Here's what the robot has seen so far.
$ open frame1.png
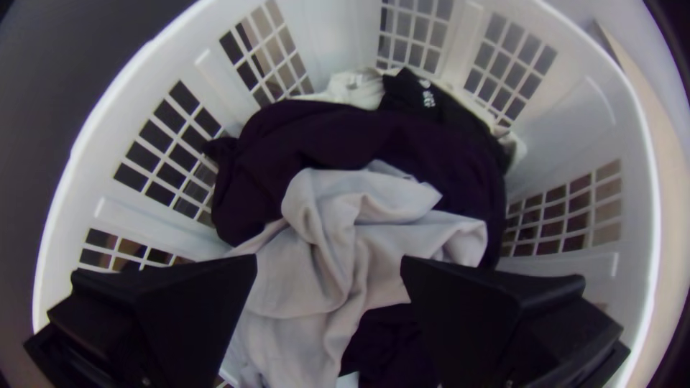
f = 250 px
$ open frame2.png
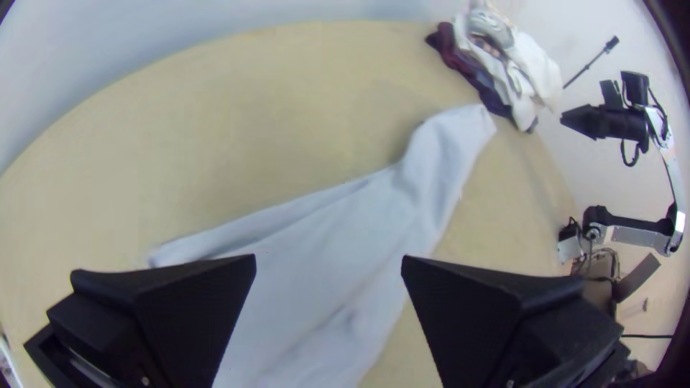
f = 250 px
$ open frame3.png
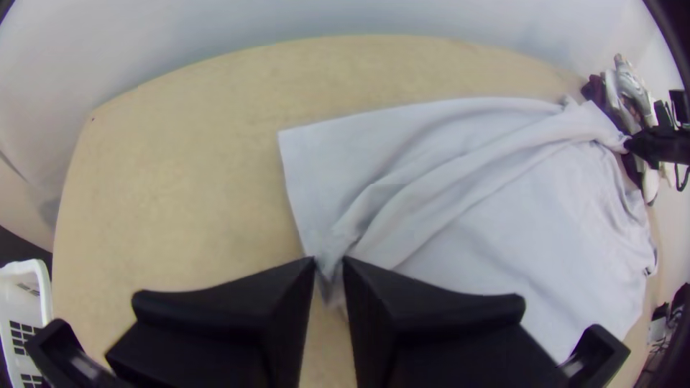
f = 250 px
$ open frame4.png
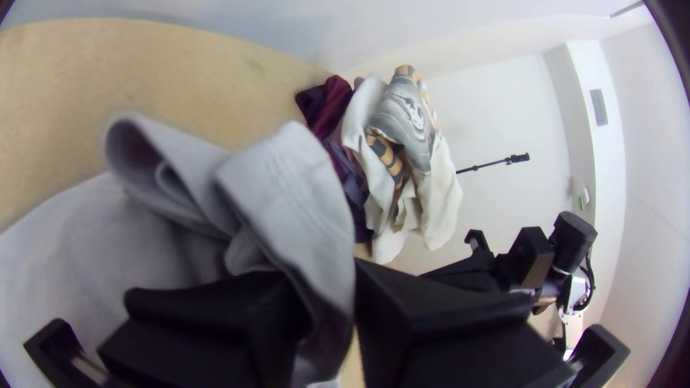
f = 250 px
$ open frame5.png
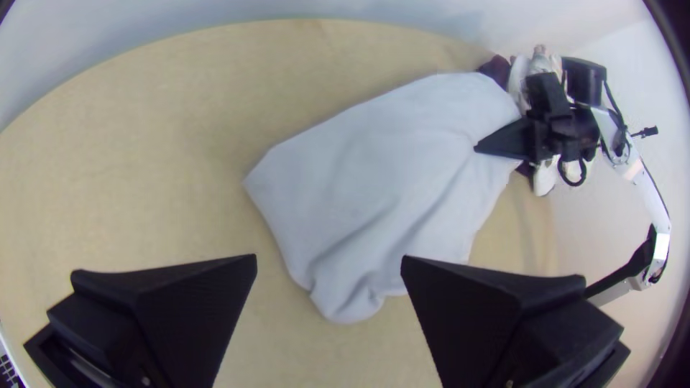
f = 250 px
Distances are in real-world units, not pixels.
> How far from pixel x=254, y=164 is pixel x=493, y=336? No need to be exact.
0.22 metres
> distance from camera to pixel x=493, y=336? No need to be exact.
0.05 metres
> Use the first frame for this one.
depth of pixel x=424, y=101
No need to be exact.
0.24 metres
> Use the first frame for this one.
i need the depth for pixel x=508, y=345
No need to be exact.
0.04 metres
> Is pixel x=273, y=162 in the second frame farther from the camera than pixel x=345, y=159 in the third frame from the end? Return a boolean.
true
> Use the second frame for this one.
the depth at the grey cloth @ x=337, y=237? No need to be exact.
0.24 metres
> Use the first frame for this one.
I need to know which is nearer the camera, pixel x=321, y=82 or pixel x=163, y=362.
pixel x=163, y=362
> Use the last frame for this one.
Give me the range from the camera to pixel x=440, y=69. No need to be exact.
0.37 metres
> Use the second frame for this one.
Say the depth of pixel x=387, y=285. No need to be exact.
0.23 metres
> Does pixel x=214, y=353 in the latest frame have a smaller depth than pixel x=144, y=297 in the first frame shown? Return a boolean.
false
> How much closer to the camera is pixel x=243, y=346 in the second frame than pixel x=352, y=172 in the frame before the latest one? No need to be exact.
0.20 metres
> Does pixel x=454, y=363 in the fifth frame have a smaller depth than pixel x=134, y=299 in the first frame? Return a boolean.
false
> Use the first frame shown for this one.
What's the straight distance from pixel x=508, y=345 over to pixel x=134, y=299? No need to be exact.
0.09 metres
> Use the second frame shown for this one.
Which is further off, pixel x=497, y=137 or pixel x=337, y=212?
pixel x=497, y=137
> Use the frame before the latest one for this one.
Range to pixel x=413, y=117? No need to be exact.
0.31 metres
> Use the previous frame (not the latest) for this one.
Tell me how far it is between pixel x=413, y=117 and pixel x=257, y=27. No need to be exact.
0.29 metres
